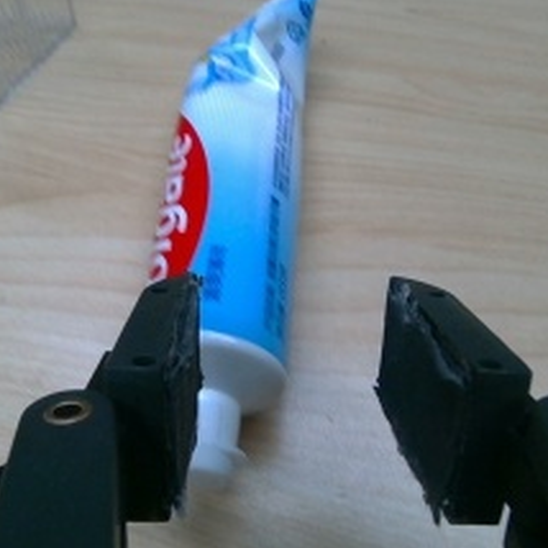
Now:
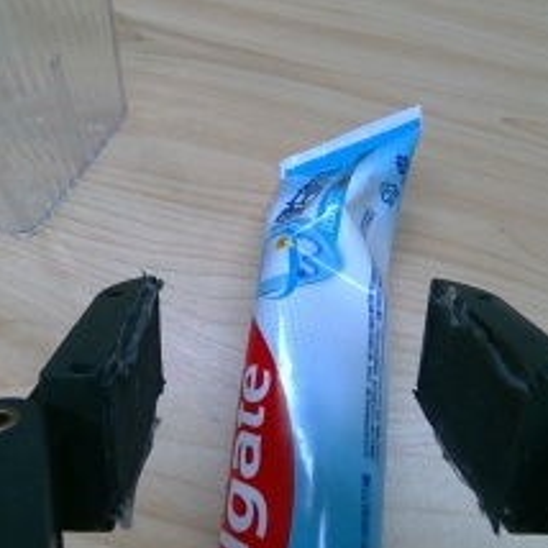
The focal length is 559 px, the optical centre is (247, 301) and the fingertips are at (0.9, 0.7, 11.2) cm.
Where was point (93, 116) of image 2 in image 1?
[47, 30]
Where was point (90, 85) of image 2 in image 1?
[46, 8]
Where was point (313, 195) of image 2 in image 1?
[230, 36]
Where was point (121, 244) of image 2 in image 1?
[72, 112]
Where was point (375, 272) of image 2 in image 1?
[284, 81]
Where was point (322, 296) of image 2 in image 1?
[238, 92]
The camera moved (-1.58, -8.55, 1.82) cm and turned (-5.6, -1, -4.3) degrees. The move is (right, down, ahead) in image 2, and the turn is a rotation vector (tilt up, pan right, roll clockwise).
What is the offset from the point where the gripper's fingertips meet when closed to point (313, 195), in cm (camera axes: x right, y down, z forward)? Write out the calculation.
In image 1: (230, 36)
Lens distortion: small
Without the rotation = (230, 36) rotated by (5.6, 1, 4.3) degrees = (262, -35)
Parallax in y = -35 − 195 = -230 px
Pixels from centre = -35 − 301 = -336 px
Depth = (focal length × move down − pixels from centre × move ahead) ÷ parallax = (559 × (-8.55) − (-336) × 1.82) ÷ (-230) = (-4779.45 − (-611.52)) ÷ (-230) = -4167.93 ÷ (-230) = 18.1 cm
Right of the camera = (x − centre x) × depth ÷ focal length = (313 − 247) × 18.1 ÷ 559 = 2.1 cm
Down from the camera = (y − centre y) × depth ÷ focal length = (195 − 301) × 18.1 ÷ 559 = -3.4 cm
Offset = (right, down, depth) − fingertips = (2.1, -3.4, 18.1) − (0.9, 0.7, 11.2) = (1.2, -4.1, 6.9) cm
Would closing now pinch that exact spot? no
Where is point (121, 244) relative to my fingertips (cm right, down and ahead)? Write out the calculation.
In image 1: (72, 112)
Lens distortion: small
Without the rotation = (72, 112) rotated by (5.6, 1, 4.3) degrees = (93, 37)
Parallax in y = 37 − 244 = -207 px
Pixels from centre = 37 − 301 = -264 px
Depth = (focal length × move down − pixels from centre × move ahead) ÷ parallax = (559 × (-8.55) − (-264) × 1.82) ÷ (-207) = (-4779.45 − (-480.48)) ÷ (-207) = -4298.97 ÷ (-207) = 20.8 cm
Right of the camera = (x − centre x) × depth ÷ focal length = (121 − 247) × 20.8 ÷ 559 = -4.7 cm
Down from the camera = (y − centre y) × depth ÷ focal length = (244 − 301) × 20.8 ÷ 559 = -2.1 cm
Offset = (right, down, depth) − fingertips = (-4.7, -2.1, 20.8) − (0.9, 0.7, 11.2) = (-5.6, -2.8, 9.6) cm
Would closing now pinch that exact spot? no
